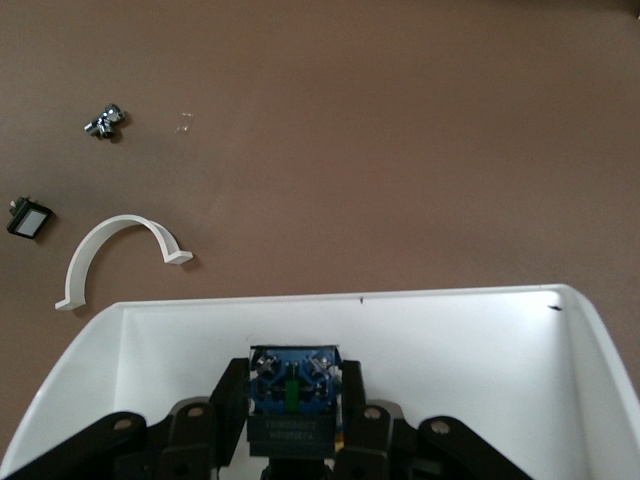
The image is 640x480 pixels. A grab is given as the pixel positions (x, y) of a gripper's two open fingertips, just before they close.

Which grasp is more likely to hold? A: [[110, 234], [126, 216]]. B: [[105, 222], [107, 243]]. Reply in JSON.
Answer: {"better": "B", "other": "finger_hits_object"}

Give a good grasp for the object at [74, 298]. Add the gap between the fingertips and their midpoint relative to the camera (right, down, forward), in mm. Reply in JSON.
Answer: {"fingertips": [[125, 211], [131, 234]], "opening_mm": 38, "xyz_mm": [-264, -26, 523]}

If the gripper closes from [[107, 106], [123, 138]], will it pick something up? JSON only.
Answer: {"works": true}

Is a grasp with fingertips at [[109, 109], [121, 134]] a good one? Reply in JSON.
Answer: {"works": true}

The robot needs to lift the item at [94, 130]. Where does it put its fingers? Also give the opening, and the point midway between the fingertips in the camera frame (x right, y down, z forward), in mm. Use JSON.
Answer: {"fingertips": [[102, 145], [117, 99]], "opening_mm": 76, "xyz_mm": [-319, -179, 576]}

